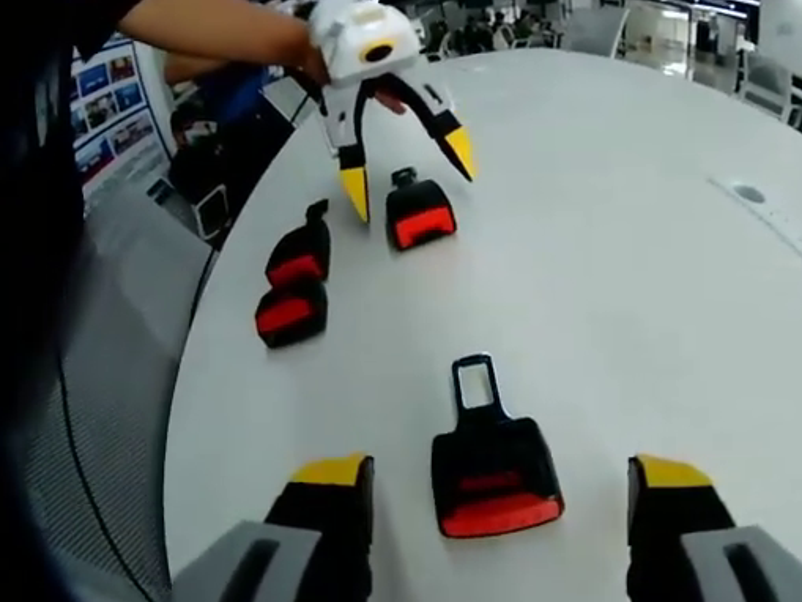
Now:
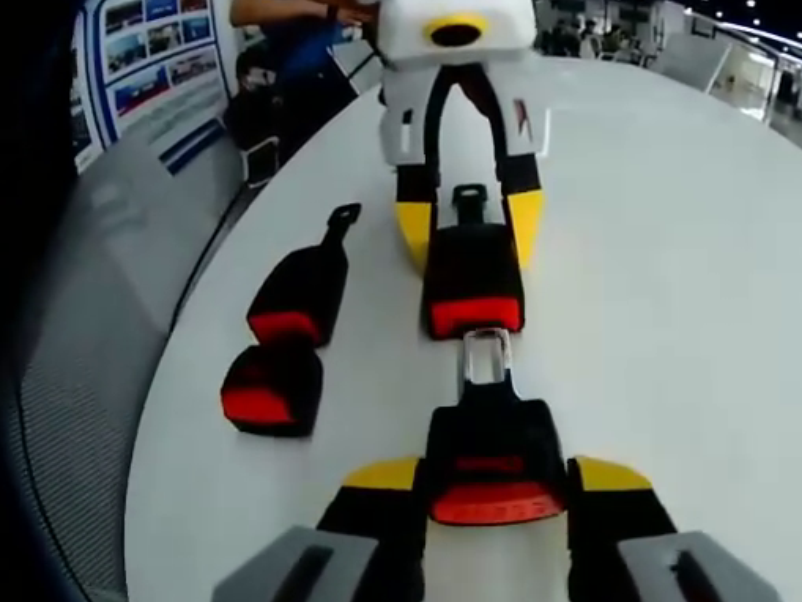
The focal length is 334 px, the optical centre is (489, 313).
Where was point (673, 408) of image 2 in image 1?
[572, 256]
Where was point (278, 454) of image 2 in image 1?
[301, 355]
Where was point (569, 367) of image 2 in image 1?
[492, 248]
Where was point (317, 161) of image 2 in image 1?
[280, 183]
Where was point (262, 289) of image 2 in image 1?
[272, 255]
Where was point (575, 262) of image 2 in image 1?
[490, 194]
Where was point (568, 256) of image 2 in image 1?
[484, 192]
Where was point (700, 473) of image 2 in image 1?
[603, 289]
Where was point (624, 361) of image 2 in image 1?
[530, 238]
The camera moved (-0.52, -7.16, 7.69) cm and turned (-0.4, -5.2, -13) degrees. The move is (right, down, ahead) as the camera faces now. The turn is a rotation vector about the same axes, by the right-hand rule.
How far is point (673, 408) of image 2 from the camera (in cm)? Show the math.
In image 1: (572, 256)
Lens distortion: too large to triangulate
Depth ≈ 14.1 cm
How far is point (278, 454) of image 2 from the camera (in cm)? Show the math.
In image 1: (301, 355)
Lens distortion: too large to triangulate
Depth ≈ 13.2 cm
